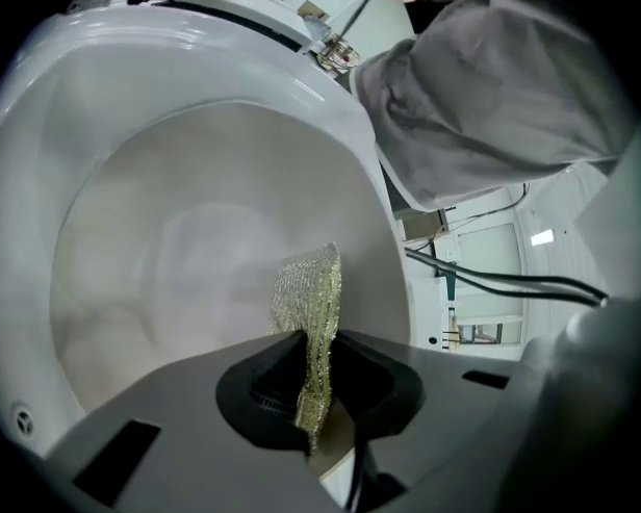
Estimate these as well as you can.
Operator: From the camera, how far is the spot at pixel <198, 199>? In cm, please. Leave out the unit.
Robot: 15.9
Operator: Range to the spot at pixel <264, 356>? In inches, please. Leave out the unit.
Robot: 2.6
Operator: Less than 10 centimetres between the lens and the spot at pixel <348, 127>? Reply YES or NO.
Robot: NO
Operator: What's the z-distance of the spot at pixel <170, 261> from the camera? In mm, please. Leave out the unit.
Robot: 146
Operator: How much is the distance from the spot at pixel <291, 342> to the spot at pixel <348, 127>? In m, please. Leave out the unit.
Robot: 0.266
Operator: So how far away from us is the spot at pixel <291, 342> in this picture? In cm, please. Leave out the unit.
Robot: 8.1
